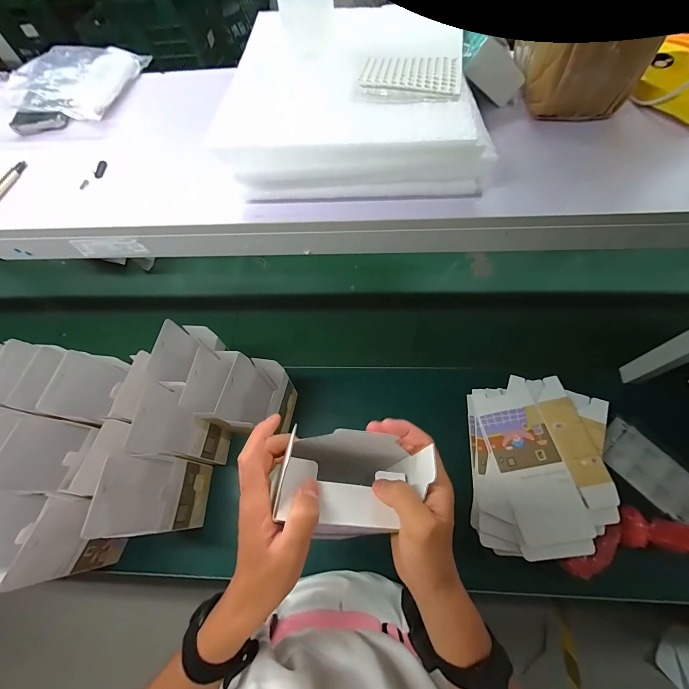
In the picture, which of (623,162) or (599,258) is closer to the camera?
(623,162)

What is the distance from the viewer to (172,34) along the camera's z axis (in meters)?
1.65

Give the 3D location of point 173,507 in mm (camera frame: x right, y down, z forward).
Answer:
(-296, 283, 550)

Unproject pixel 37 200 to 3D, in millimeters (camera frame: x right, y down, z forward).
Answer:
(-431, -203, 446)

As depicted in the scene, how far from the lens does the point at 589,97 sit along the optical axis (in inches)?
16.33

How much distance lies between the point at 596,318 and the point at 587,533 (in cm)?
53.2

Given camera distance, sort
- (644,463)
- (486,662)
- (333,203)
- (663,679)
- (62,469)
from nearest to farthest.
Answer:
1. (486,662)
2. (333,203)
3. (62,469)
4. (644,463)
5. (663,679)

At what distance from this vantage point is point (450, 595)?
0.26m

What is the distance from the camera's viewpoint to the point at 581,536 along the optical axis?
525 millimetres

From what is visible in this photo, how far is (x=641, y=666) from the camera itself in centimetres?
98.4

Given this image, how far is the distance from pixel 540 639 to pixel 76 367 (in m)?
1.46

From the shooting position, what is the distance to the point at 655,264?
706mm

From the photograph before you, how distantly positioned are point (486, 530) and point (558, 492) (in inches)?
5.60

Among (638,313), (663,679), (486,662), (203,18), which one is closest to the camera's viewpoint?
(486,662)

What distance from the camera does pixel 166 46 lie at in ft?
5.28

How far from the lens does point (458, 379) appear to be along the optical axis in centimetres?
73.3

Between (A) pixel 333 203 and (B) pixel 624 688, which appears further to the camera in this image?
(B) pixel 624 688

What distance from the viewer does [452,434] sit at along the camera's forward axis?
708 mm

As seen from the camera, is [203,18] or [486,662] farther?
[203,18]

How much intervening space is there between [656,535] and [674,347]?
334 mm

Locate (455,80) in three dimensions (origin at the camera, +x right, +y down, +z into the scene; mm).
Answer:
(131, -313, 377)

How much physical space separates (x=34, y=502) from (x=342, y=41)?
0.85 meters

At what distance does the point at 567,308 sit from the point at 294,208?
0.82 meters
